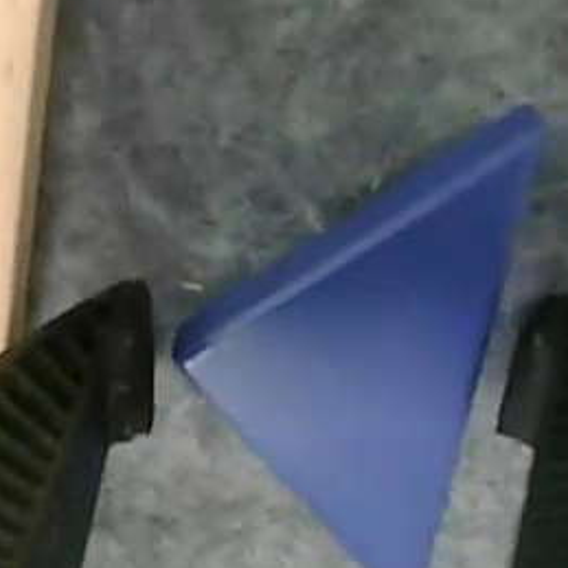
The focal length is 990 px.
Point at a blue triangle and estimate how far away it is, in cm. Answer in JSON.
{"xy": [341, 356], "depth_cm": 12.9}
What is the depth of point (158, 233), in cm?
13.6
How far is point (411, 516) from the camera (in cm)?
13.7
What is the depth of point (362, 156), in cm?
12.6
